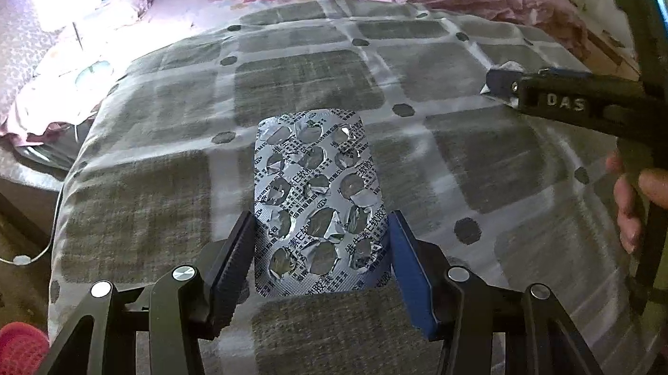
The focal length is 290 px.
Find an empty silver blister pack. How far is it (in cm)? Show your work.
Position in the image: (319, 196)
Opposite edges: (254, 205), (382, 198)
Size in pixels = sqrt((382 - 254)^2 + (205 - 198)^2) = 128 px
True size: about 5.6 cm
Distance = focal length * true size / size in pixels = 290 * 5.6 / 128 = 12.7 cm
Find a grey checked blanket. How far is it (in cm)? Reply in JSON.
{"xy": [299, 82], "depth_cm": 23.0}
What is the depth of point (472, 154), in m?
0.178
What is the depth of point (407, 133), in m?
0.191
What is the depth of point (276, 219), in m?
0.120
